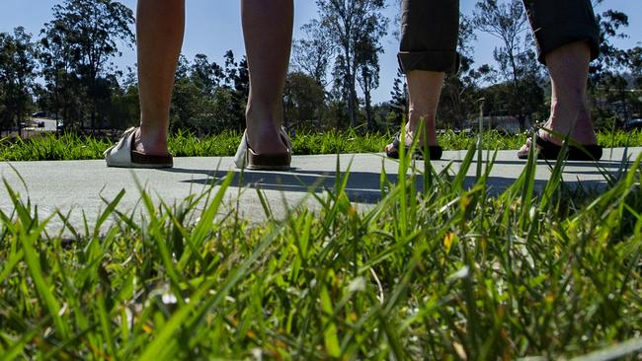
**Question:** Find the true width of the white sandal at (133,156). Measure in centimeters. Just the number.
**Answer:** 8.3

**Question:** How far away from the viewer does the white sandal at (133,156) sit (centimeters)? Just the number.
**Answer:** 209.3

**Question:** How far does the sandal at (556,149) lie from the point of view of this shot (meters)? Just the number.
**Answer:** 2.010

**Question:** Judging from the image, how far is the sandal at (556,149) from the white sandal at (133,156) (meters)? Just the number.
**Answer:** 0.877

